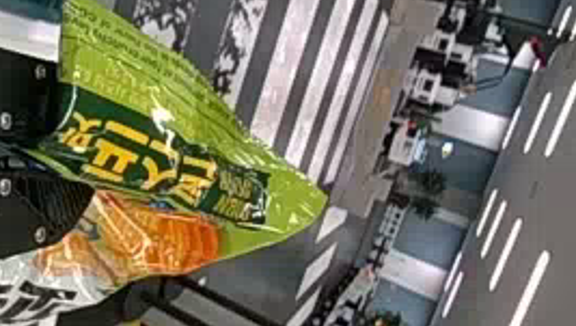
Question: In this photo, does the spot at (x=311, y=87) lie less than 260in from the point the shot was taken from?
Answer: Yes.

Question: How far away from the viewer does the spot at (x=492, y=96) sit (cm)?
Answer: ~1323.2cm.

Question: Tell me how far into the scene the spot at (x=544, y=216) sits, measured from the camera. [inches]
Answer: ~256.2in.

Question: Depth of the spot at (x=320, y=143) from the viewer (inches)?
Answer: ~201.3in.

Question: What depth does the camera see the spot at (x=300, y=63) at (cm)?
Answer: ~366.3cm.

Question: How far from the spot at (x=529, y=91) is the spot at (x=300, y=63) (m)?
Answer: ~10.419m.

